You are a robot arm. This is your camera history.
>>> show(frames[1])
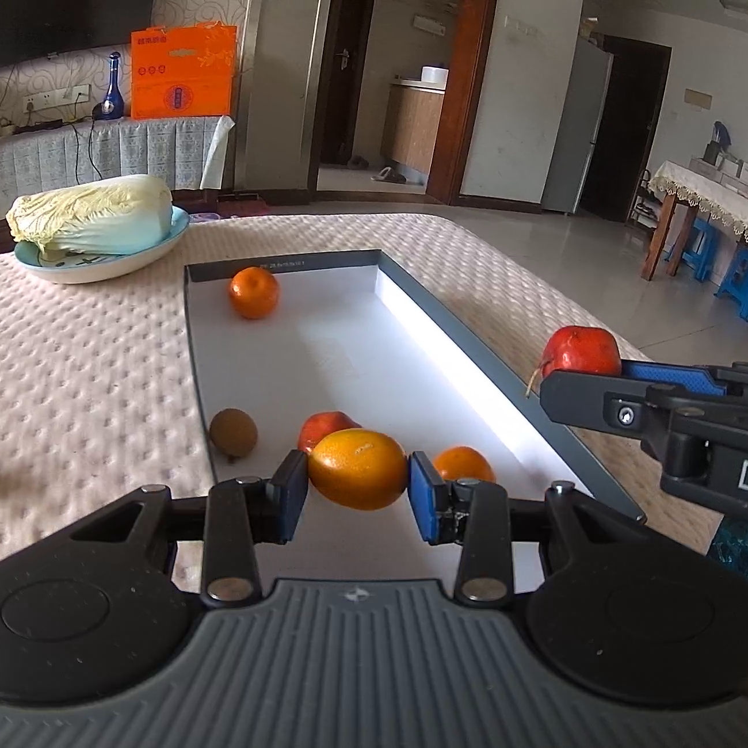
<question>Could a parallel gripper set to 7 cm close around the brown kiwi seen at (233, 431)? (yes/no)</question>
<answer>Yes</answer>
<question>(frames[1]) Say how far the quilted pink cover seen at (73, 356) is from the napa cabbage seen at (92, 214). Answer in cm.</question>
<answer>17.1</answer>
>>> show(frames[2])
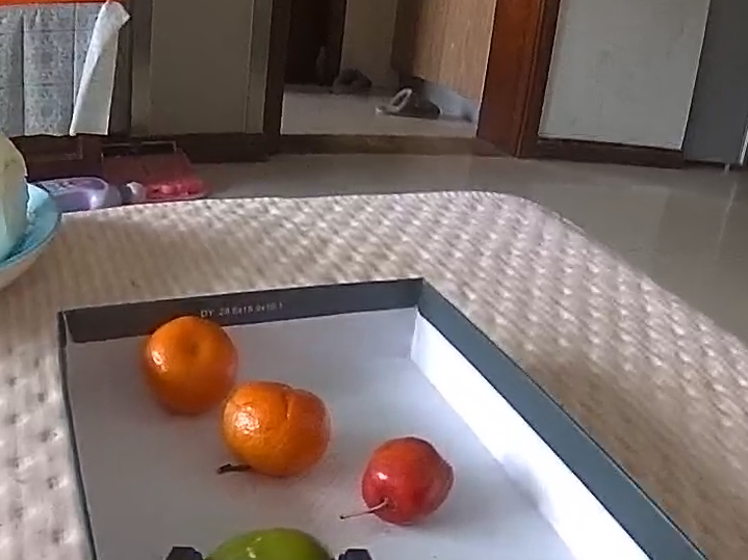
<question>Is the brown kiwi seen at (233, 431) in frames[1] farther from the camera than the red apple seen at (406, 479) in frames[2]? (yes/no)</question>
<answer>No</answer>
